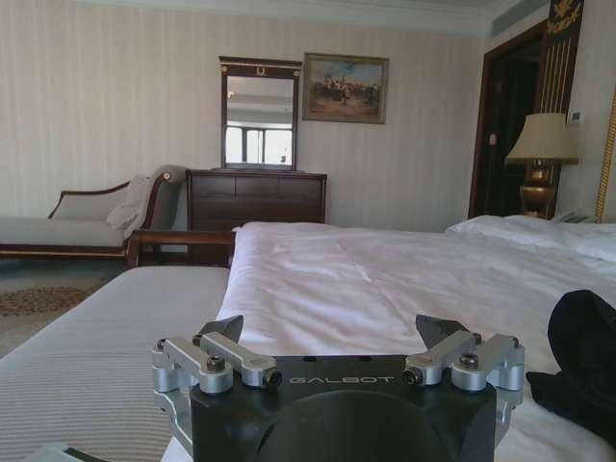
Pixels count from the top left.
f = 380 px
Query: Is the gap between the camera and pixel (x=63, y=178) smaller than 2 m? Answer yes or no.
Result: No.
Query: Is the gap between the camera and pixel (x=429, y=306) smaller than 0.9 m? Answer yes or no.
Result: Yes.
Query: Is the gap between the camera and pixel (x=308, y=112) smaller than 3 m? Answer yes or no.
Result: No.
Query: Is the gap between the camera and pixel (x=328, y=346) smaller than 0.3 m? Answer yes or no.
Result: No.
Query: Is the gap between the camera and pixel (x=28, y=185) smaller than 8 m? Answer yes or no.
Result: Yes.
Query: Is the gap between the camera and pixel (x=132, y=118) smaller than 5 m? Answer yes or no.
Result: Yes.
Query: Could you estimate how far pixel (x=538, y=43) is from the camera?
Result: Close to 3.17 m.
